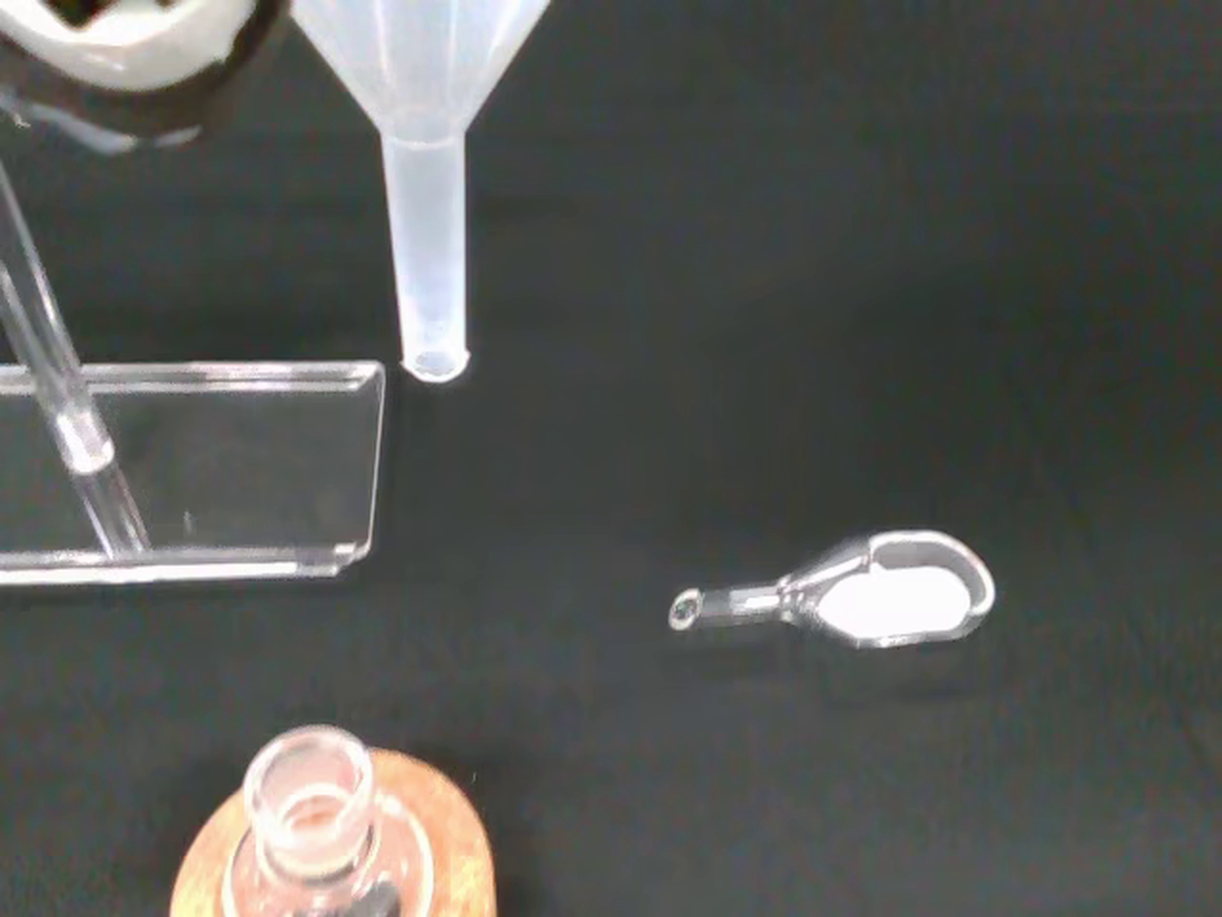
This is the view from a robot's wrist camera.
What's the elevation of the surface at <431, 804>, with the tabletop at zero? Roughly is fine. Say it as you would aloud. three centimetres
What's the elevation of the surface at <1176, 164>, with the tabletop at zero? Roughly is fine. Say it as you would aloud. zero centimetres
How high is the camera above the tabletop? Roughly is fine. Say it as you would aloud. thirty-two centimetres
